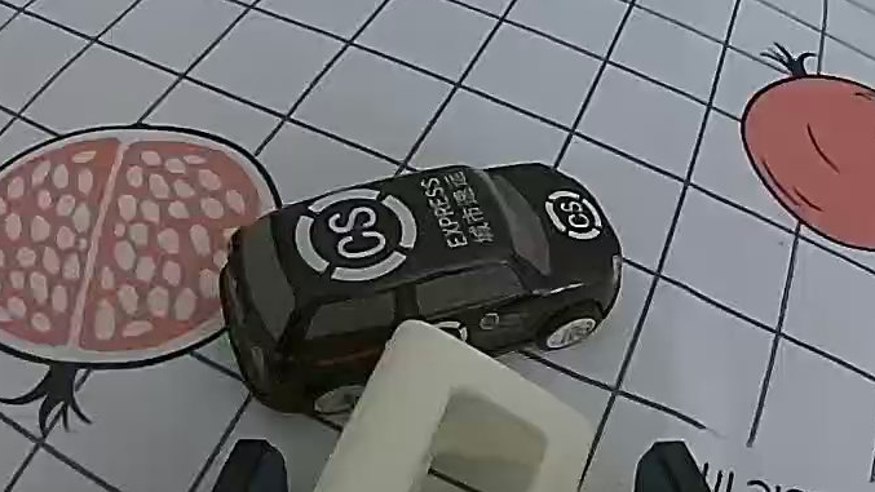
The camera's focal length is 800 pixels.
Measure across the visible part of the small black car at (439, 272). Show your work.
Actual size ~ 7.1 cm
Opposite edges: (229, 334), (607, 224)
Size in the image = sqrt((607 - 229)**2 + (334 - 224)**2) = 394 px
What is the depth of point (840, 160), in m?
0.19
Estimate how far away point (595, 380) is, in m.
0.15
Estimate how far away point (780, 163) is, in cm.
18.8
